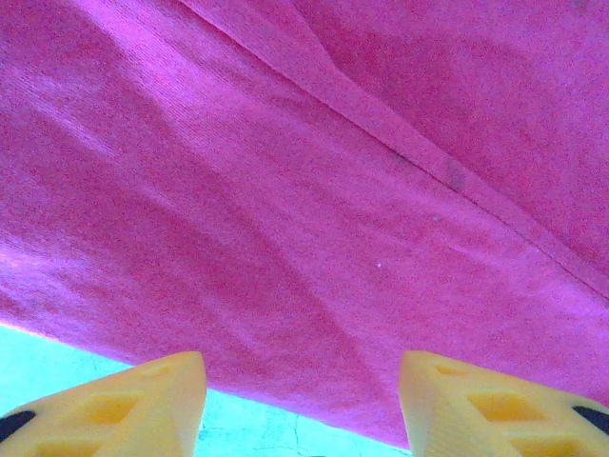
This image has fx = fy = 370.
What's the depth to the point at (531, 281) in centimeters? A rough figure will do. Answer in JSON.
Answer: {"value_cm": 16}
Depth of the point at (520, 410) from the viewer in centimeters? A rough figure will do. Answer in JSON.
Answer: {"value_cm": 7}
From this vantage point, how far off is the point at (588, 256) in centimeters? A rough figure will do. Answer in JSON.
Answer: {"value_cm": 17}
